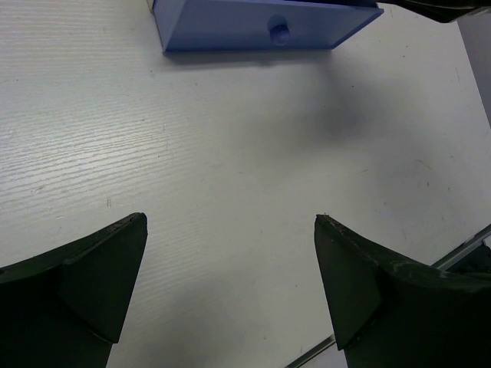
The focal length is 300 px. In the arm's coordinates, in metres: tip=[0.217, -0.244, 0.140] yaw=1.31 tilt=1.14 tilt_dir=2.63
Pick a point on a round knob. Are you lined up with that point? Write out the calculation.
Round knob: at (280, 32)
Where the gripper would land, going straight down: (163, 231)
Offset right in the image ≈ 0.090 m
Offset up in the image ≈ 0.191 m
Image right, in the arm's axes = (cos(yaw), sin(yaw)) = (cos(1.31), sin(1.31)) = (0.258, 0.966)
Image up, in the arm's axes = (-sin(yaw), cos(yaw)) = (-0.966, 0.258)
Move = offset right × image right + offset up × image up = 0.090 × (0.258, 0.966) + 0.191 × (-0.966, 0.258) = (-0.161, 0.136) m
Target = tip + move = (0.217, -0.244) + (-0.161, 0.136) = (0.056, -0.108) m
Distance to move = √((-0.161)² + 0.136²) = 0.211 m
Lined up (within 0.02 m)? 0.211 ≥ 0.02, so no
